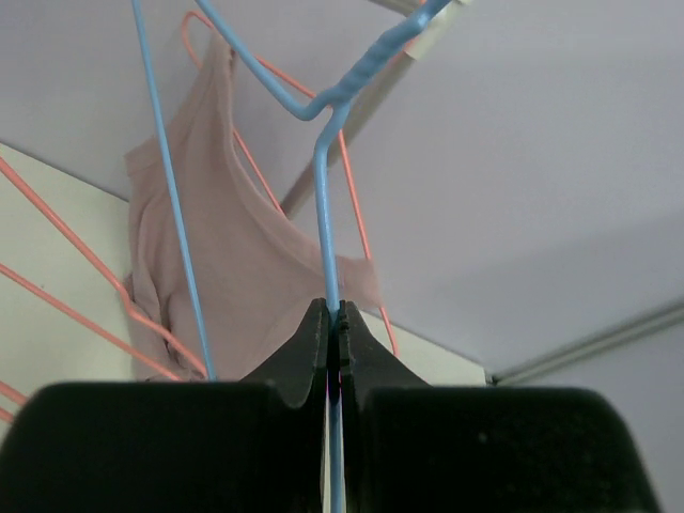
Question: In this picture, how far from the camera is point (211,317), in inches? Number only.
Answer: 20.8

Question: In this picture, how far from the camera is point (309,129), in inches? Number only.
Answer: 21.4

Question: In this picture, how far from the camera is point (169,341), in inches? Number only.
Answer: 22.0

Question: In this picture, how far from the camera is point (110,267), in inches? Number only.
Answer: 23.8

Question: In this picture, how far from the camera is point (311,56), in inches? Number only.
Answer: 18.6

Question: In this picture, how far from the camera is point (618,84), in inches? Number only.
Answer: 18.3

